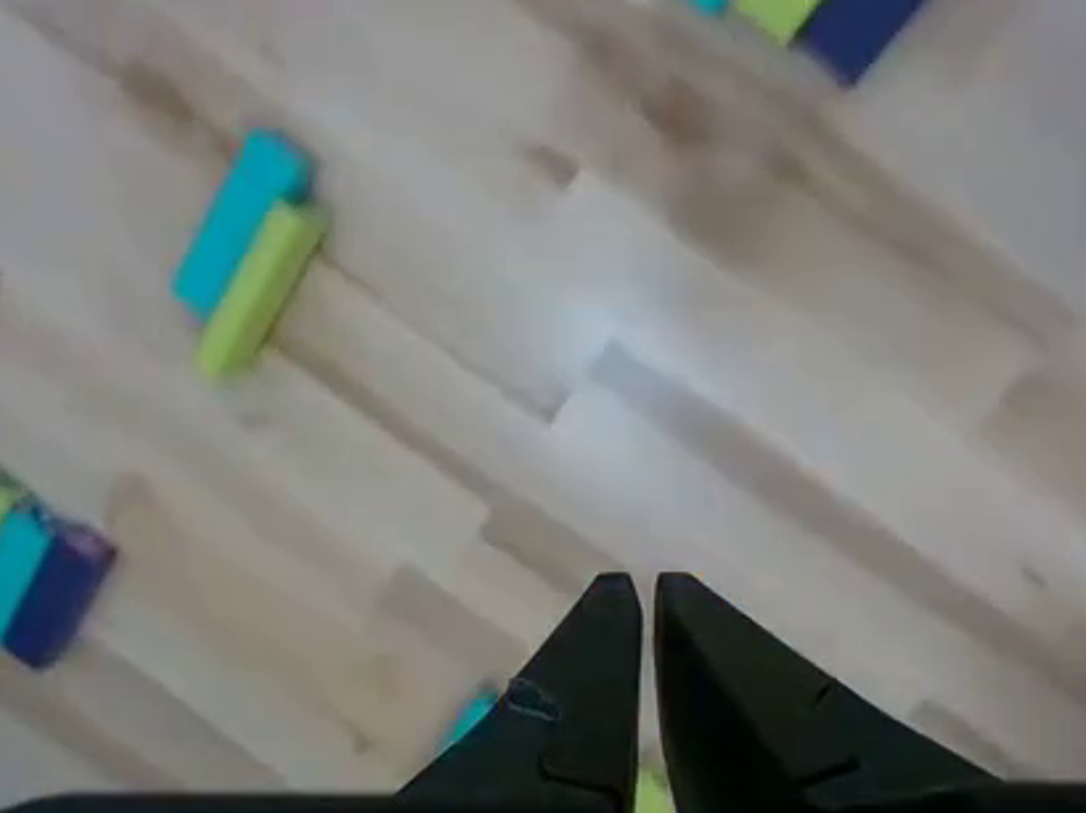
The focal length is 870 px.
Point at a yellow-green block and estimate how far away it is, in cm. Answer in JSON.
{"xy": [297, 223], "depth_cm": 32.2}
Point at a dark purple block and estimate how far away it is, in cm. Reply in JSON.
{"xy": [80, 557], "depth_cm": 38.8}
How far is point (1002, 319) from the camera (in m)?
0.301
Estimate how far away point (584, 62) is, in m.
0.307
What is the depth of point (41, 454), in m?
0.395
